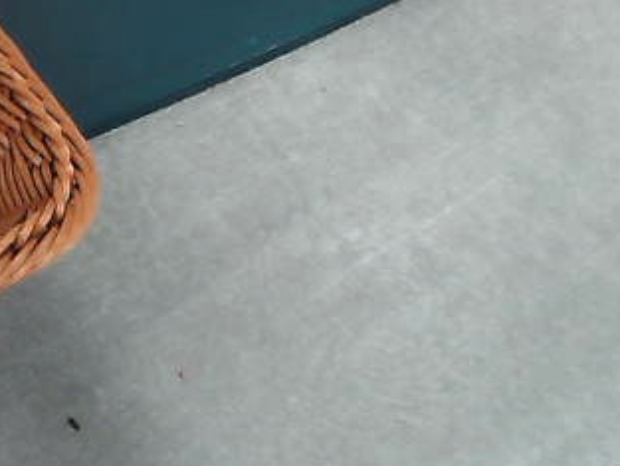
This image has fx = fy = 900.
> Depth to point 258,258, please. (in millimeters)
379
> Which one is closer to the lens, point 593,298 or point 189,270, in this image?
point 189,270
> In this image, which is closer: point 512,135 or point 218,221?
point 218,221
